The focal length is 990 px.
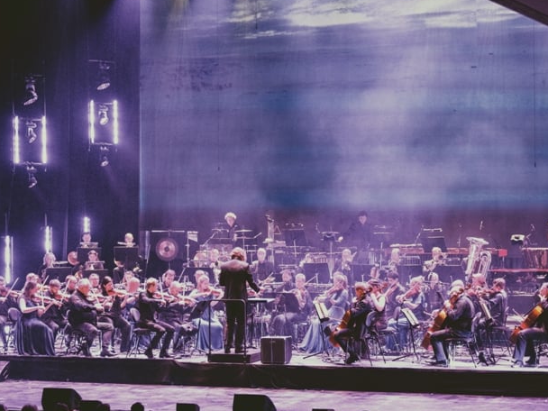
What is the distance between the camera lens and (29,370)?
14.5 meters

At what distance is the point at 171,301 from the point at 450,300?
4254mm

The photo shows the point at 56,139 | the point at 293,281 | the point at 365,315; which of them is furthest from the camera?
the point at 56,139

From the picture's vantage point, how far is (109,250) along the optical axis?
19.4 meters

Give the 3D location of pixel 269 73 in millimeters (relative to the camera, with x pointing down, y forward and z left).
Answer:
(-2742, 20602, 105)

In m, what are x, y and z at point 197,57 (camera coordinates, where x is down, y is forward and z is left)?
(-3.09, 20.65, 1.59)

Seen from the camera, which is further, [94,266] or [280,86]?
[280,86]

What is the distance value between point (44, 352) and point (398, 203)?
8.21 m

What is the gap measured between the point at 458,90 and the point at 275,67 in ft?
12.4

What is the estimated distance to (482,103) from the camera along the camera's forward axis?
64.4ft

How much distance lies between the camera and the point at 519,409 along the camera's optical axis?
11174mm

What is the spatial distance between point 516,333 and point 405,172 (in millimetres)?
7632

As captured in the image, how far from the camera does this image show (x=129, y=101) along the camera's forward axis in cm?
2051

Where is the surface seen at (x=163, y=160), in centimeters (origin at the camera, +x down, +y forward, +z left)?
(-94, 2075, 232)

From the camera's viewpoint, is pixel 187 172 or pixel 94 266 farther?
pixel 187 172

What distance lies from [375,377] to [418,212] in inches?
290

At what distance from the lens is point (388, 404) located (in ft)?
38.5

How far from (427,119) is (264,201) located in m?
3.71

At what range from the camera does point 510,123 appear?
63.8ft

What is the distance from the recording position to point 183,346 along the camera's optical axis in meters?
15.0

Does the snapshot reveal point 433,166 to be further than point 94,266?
Yes

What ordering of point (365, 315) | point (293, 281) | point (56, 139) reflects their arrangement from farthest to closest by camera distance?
1. point (56, 139)
2. point (293, 281)
3. point (365, 315)

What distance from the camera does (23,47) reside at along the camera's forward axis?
18863mm
